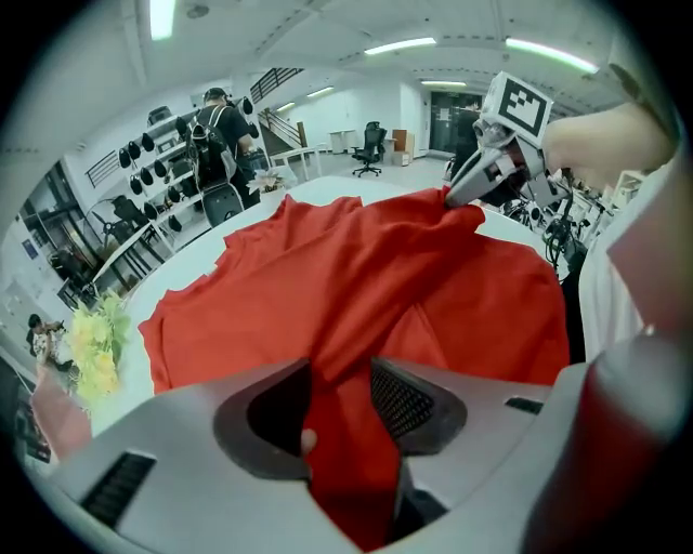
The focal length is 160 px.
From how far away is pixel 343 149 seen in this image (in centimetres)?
462.7

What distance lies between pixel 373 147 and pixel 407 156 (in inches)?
67.73

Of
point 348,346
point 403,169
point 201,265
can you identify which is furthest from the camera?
point 403,169

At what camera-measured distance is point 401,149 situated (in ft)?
12.194

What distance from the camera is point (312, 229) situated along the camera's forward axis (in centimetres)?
21.8

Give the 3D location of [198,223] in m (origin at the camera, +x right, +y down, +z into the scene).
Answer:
(-2.497, -0.927, 2.203)

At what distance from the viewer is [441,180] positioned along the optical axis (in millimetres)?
2937

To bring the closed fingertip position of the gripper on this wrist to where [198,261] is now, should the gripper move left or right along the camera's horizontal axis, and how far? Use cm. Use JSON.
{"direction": "left", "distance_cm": 27.3}

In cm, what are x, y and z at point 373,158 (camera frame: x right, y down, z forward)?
(60.5, -242.0, 287.7)

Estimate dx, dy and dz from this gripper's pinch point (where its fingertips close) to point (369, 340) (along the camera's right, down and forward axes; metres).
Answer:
(0.011, -0.007, 0.004)

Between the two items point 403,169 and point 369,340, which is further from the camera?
point 403,169

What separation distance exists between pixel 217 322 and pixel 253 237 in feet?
0.479

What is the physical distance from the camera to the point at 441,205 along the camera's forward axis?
191mm

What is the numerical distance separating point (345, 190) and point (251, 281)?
0.338 m

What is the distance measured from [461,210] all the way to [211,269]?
0.364 metres

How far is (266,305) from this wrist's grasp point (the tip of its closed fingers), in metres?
0.092

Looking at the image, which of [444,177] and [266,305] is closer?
[266,305]

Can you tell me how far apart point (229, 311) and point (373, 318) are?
0.471 feet

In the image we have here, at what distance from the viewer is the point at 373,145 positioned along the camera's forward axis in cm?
267.3

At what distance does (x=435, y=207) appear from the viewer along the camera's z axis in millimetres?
189

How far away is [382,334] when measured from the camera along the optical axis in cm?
11.8

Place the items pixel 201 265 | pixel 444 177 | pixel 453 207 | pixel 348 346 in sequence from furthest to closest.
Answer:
pixel 444 177 → pixel 201 265 → pixel 453 207 → pixel 348 346

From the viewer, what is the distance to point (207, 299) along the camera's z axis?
0.535 feet

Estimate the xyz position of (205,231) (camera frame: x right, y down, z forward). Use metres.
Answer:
(-2.152, -0.719, 2.053)

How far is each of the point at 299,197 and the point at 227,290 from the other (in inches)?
12.38

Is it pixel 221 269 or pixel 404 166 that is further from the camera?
pixel 404 166
